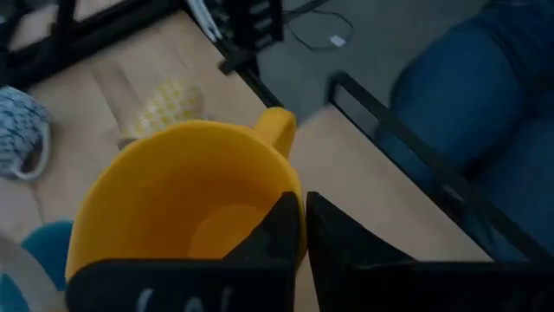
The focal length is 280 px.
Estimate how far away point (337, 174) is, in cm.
21.2
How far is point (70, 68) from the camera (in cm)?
47.2
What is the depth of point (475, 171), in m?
0.521
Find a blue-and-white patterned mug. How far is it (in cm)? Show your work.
Pixel: (23, 115)
Edge pixels: (25, 94), (25, 179)
Apparent size = 179 - 94 = 85 px
True size ≈ 12.1 cm
Distance from the camera = focal length · true size / apparent size = 280 · 12.1 / 85 = 39.9 cm
